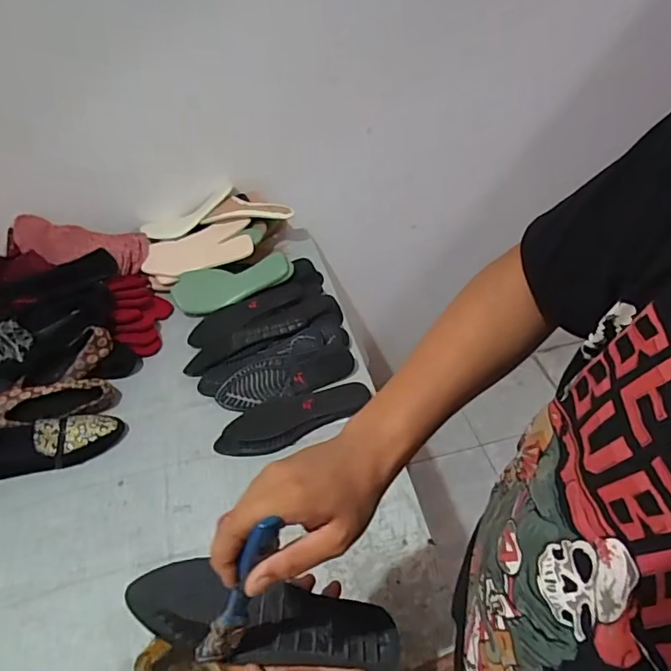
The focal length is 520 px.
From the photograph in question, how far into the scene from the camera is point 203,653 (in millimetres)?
399

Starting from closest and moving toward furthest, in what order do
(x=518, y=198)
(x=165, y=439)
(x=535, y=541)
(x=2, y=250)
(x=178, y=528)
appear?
(x=535, y=541)
(x=178, y=528)
(x=165, y=439)
(x=2, y=250)
(x=518, y=198)

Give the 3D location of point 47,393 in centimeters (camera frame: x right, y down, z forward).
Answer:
(-49.9, 10.0, 90.1)

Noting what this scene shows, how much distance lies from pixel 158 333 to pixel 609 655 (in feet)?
3.15

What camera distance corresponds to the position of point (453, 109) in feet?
4.25

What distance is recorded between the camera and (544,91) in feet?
4.47

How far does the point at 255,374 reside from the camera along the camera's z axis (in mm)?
926

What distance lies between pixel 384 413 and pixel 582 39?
1.30 metres

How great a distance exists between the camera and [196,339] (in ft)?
3.35

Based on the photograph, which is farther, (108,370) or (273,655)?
(108,370)

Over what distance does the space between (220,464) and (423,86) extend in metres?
0.93

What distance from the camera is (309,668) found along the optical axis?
1.398 feet

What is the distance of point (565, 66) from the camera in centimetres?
131.5

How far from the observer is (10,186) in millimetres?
1105

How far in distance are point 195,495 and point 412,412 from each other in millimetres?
517

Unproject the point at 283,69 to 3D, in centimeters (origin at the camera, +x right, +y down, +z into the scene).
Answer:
(-9.0, -46.1, 90.1)

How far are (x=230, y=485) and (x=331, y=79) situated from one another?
777 mm

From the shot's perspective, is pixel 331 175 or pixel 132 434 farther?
pixel 331 175

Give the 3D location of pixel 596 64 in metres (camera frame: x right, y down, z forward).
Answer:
(0.673, -0.701, 1.341)

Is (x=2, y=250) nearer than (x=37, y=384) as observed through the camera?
No

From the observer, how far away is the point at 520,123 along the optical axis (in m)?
1.43

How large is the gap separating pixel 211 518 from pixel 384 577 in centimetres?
27.2

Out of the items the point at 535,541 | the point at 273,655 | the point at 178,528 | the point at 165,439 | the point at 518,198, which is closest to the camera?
the point at 535,541
